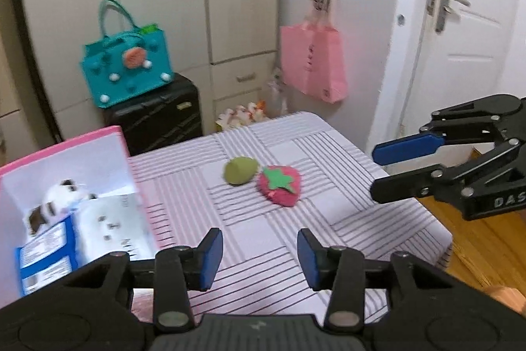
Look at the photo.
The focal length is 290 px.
> Is the green ball seen at <239, 171> narrow enough to be grasped by fingers that can open only to 2cm? (Y/N)
N
> Which 3D move takes the green ball seen at <239, 171> to the strawberry toy seen at <279, 186>, stated as camera left/right, up/down and forward/back distances? A rough figure will do.
right: 6cm; down: 2cm; back: 3cm
